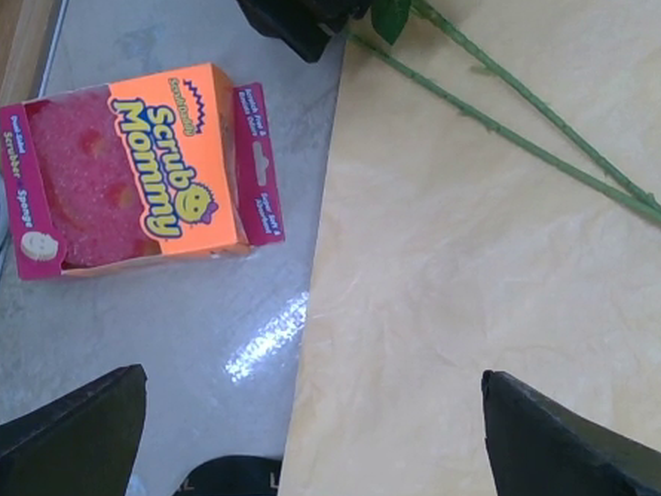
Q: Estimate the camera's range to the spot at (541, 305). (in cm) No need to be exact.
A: Maybe 33 centimeters.
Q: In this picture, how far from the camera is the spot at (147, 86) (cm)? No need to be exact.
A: I'd say 33 centimeters.
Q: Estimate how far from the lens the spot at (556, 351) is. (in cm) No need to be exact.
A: Estimated at 33 centimeters.
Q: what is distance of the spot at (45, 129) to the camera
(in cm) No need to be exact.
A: I'd say 34 centimeters.
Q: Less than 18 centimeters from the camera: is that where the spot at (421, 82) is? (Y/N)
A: N
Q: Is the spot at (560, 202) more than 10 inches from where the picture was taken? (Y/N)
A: Y
